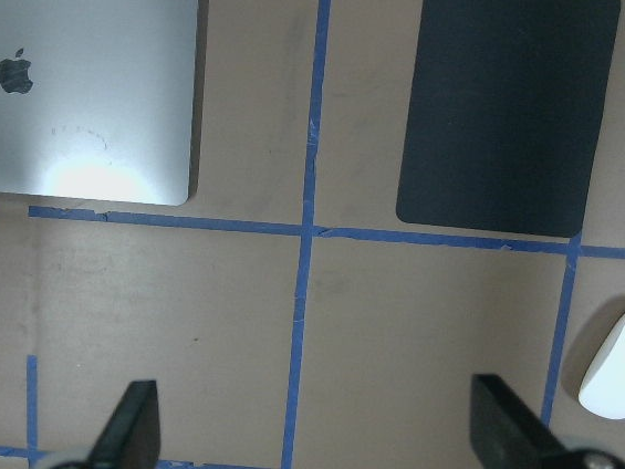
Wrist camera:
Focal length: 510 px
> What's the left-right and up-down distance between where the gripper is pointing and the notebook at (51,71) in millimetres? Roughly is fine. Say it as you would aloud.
two hundred three millimetres left, one hundred forty-five millimetres up
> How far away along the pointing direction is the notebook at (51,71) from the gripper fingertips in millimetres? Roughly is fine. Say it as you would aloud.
two hundred ninety-one millimetres
